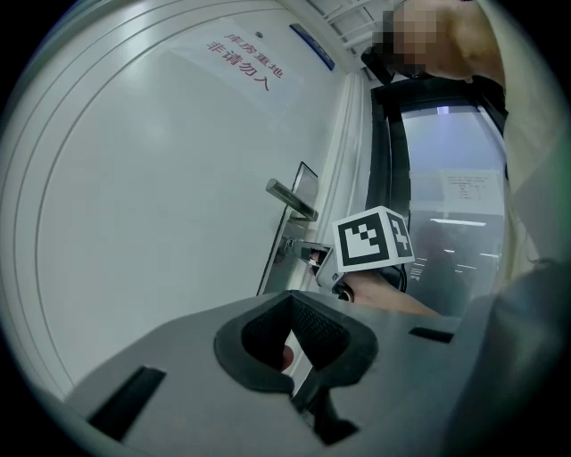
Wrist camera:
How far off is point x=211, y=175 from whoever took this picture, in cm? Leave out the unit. 19.1
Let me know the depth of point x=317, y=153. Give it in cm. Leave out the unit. 35.1
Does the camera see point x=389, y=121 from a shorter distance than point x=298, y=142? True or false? false
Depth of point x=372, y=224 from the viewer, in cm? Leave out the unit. 13.1
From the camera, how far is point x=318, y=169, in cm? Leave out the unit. 35.7
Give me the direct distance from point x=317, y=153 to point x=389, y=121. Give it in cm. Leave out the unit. 90.5
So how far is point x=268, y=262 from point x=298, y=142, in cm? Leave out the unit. 29.7
